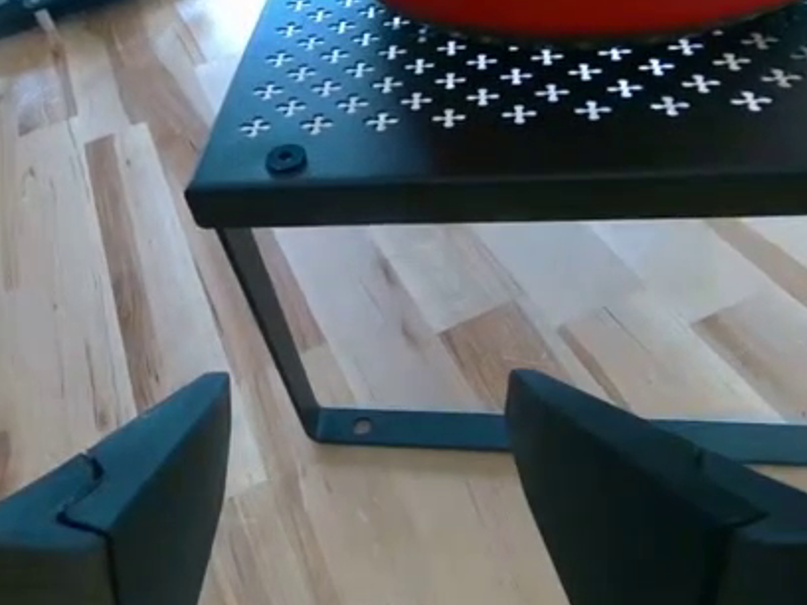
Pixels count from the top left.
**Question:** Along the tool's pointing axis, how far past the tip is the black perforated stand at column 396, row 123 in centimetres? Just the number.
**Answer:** 6

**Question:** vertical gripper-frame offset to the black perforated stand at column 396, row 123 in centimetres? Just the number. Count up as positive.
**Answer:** +4

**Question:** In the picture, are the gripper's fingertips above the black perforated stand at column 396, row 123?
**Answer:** no

